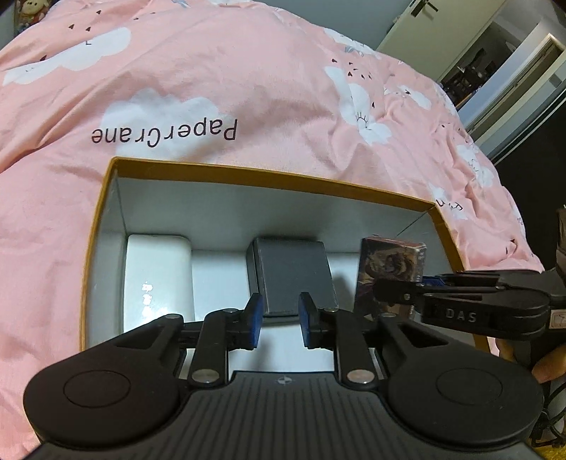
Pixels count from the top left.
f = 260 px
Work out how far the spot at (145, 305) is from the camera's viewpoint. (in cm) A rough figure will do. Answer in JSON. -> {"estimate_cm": 18}
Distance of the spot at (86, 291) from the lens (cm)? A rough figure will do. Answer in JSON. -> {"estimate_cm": 9}
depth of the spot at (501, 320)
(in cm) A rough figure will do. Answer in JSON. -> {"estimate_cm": 11}
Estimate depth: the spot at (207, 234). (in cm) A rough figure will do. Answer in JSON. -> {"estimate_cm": 22}
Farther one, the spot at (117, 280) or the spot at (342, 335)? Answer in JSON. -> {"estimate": "spot at (117, 280)"}
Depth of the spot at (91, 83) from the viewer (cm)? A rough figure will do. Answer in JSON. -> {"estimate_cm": 21}
